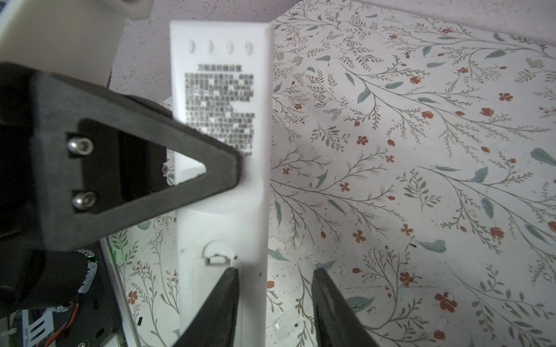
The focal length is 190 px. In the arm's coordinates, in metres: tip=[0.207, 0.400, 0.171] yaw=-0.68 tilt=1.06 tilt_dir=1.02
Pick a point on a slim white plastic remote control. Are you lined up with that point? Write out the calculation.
Slim white plastic remote control: pixel (221, 53)
Spot straight below the gripper: (305, 292)
Gap right in the picture ≈ -0.009 m
Gap up in the picture ≈ 0.080 m
Picture right, in the arm's axes = (cos(yaw), sin(yaw)) = (cos(-0.68), sin(-0.68)) = (0.778, -0.629)
Picture up, in the arm's axes = (-sin(yaw), cos(yaw)) = (0.629, 0.778)
Move = gap right × picture right + gap up × picture up = -0.009 × (0.778, -0.629) + 0.080 × (0.629, 0.778) = (0.043, 0.068) m
New position = tip + move = (0.207, 0.400) + (0.043, 0.068) = (0.250, 0.468) m
Length of the move = √(0.043² + 0.068²) = 0.080 m
Lined up (within 0.02 m)? 0.080 ≥ 0.02, so no
